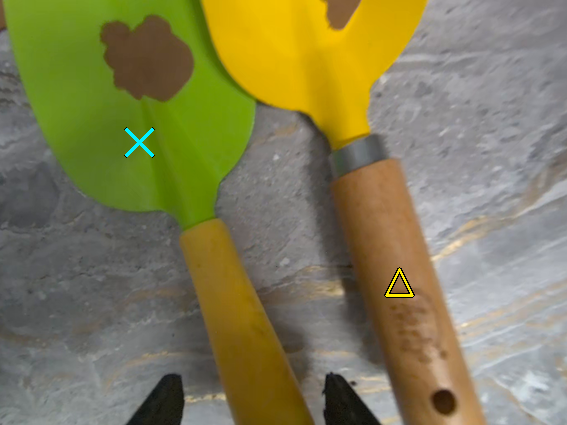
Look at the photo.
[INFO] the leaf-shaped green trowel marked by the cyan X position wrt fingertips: Left: 4.2 cm, up: 7.1 cm and forward: 4.3 cm.
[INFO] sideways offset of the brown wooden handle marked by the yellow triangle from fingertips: Right: 4.2 cm.
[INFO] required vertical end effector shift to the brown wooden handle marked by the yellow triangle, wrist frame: Up: 3.9 cm.
